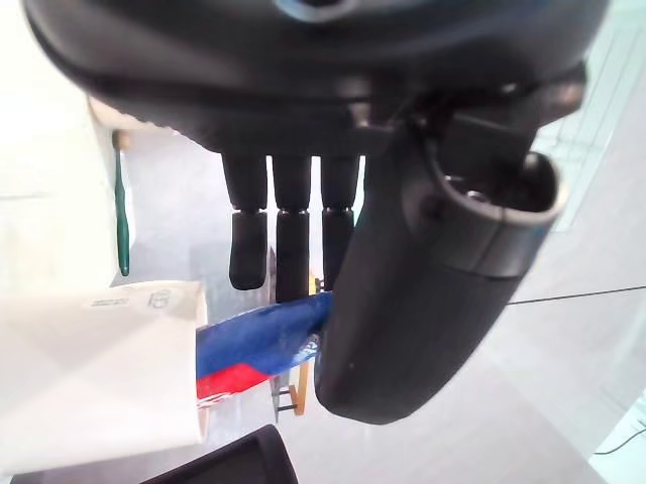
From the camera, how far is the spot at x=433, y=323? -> ~6 centimetres
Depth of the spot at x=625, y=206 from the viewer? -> ~82 centimetres
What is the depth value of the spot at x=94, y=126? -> ~31 centimetres
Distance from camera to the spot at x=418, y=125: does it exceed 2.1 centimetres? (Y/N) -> Y
